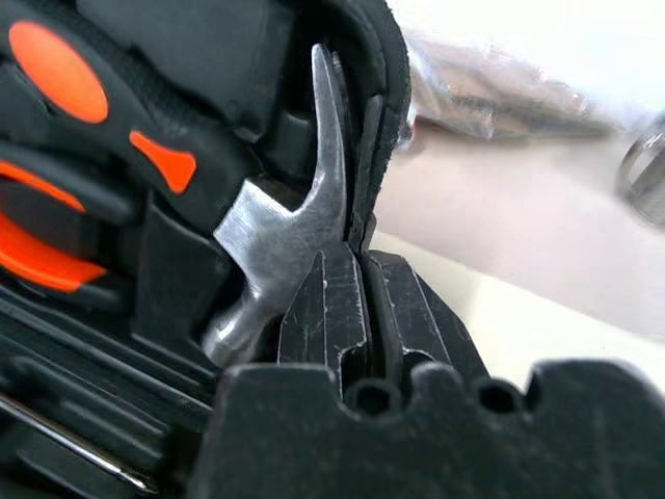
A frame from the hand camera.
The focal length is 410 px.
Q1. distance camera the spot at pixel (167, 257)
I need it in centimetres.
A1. 13.8 centimeters.

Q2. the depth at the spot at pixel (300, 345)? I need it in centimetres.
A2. 6.8 centimeters.

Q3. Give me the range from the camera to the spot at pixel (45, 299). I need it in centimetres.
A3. 16.3 centimeters.

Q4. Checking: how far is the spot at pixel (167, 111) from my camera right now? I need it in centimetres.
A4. 11.2 centimeters.

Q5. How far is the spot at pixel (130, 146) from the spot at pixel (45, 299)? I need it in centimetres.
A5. 8.6 centimeters.

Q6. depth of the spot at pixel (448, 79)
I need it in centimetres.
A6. 32.8 centimeters.

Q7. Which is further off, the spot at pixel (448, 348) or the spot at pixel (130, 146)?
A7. The spot at pixel (130, 146).

